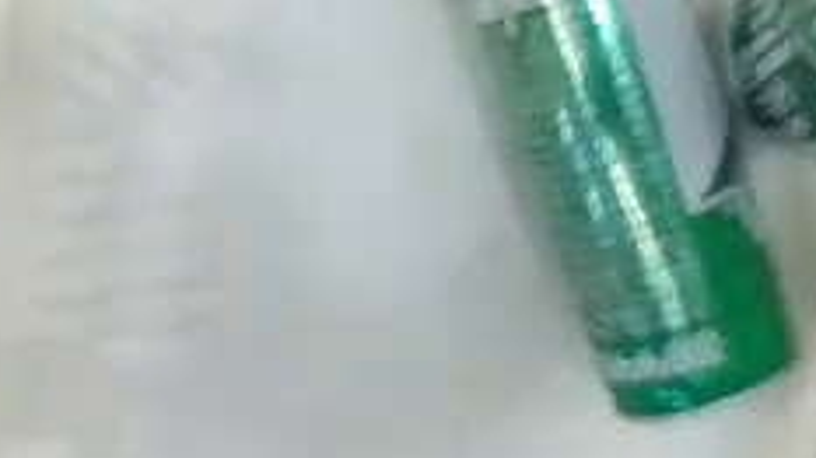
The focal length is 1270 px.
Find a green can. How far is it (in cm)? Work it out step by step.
Location: (611, 99)
Edge pixels: (529, 177), (727, 105)
Span in pixels = √((727 - 529)² + (177 - 105)²) = 211 px
True span ≈ 5.1 cm
Distance from the camera = focal length × true span / span in pixels = 1270 × 5.1 / 211 = 30.7 cm
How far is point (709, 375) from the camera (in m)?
0.30
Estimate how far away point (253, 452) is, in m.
0.34
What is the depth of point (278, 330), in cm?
33.9
